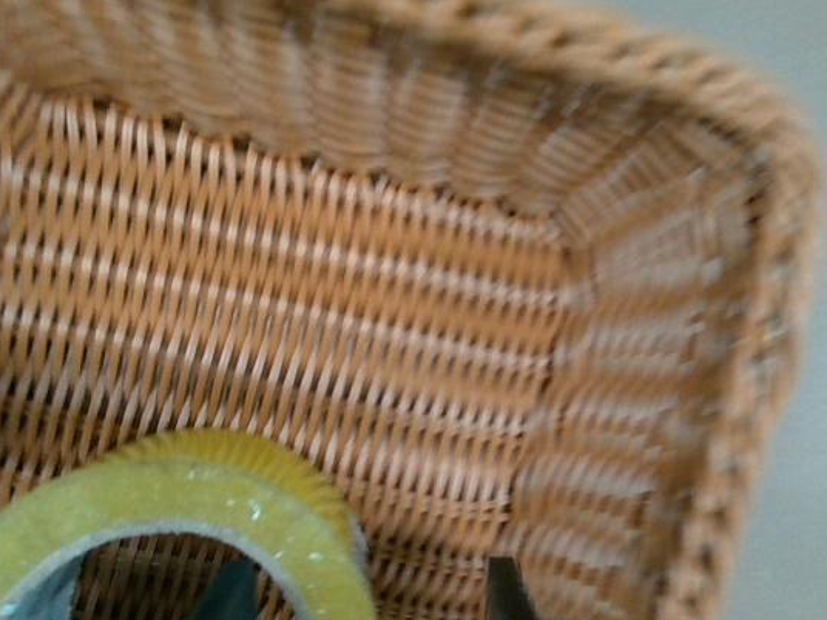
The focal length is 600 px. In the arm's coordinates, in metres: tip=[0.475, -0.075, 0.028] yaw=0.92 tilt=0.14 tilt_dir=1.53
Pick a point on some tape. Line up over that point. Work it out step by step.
Tape: pixel (275, 512)
Spot straight below the gripper: (370, 585)
Offset right in the image ≈ -0.023 m
Offset up in the image ≈ 0.027 m
Image right, in the arm's axes = (cos(yaw), sin(yaw)) = (cos(0.92), sin(0.92)) = (0.606, 0.796)
Image up, in the arm's axes = (-sin(yaw), cos(yaw)) = (-0.796, 0.606)
Move = offset right × image right + offset up × image up = -0.023 × (0.606, 0.796) + 0.027 × (-0.796, 0.606) = (-0.035, -0.002) m
Target = tip + move = (0.475, -0.075) + (-0.035, -0.002) = (0.440, -0.077) m
Distance to move = √((-0.035)² + (-0.002)²) = 0.035 m
Lined up before moving (within 0.02 m)? 0.035 ≥ 0.02, so no
